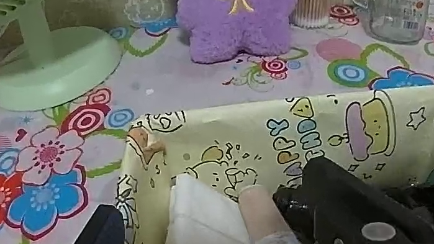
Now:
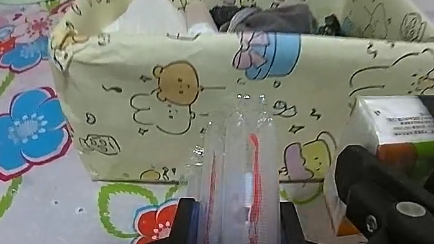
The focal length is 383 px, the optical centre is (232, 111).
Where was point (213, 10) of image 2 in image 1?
[284, 191]
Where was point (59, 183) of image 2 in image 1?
out of view
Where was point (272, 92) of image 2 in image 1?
out of view
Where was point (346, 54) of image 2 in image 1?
out of view
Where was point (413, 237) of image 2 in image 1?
on the gripper
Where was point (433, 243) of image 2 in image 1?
on the gripper
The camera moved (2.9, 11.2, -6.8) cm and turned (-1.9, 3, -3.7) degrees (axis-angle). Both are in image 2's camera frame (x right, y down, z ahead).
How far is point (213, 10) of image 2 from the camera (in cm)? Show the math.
Match in image 1: (284, 191)
Lens distortion: small
Without the rotation = (284, 191) rotated by (1.9, -3, 3.7) degrees = (259, 180)
Parallax in y = 180 - 10 = 170 px
Pixels from centre = 180 - 111 = 69 px
Depth = (focal length * move down - pixels from centre * move ahead) / parallax = (383 * 11.2 - 69 * (-6.8)) / 170 = (4289.6 - (-469.2)) / 170 = 4758.8 / 170 = 28.0 cm
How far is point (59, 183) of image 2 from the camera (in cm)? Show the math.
Match in image 1: out of view, so can't triangulate
Depth ~ 21.7 cm
